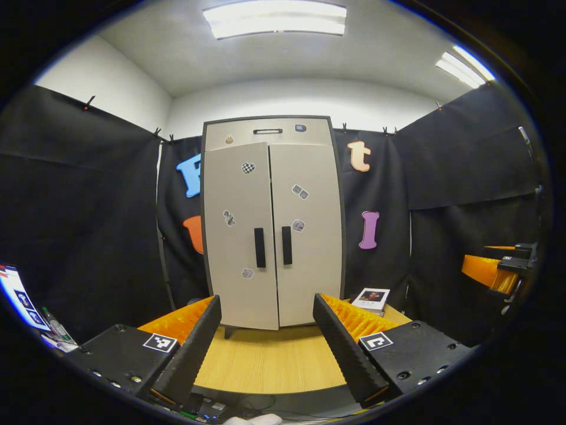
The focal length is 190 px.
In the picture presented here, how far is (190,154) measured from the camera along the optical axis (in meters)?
1.20

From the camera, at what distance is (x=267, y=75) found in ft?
5.57

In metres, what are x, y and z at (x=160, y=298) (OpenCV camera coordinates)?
(-0.857, 0.692, 0.985)

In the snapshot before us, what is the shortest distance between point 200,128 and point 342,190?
170.1 centimetres

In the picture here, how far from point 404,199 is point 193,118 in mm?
2190

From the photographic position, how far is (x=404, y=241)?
1181mm

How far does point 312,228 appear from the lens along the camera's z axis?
60.6cm

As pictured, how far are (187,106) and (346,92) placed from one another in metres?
1.87

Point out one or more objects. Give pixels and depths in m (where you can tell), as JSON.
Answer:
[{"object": "shoe cabinet", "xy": [272, 224], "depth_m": 0.576}, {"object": "pale wooden tabletop", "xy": [267, 360]}, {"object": "white ceiling", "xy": [273, 65]}]

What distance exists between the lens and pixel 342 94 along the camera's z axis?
171.5cm

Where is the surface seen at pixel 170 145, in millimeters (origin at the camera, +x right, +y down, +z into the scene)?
(-853, -591, 1175)

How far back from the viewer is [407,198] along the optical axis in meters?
1.19

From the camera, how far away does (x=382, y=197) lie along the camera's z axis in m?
1.22

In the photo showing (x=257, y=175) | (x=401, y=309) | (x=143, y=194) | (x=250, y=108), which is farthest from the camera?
(x=250, y=108)

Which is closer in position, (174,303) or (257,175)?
(257,175)

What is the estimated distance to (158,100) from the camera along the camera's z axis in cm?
139.2

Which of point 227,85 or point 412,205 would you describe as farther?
point 227,85

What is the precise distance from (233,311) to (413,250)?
1.28m
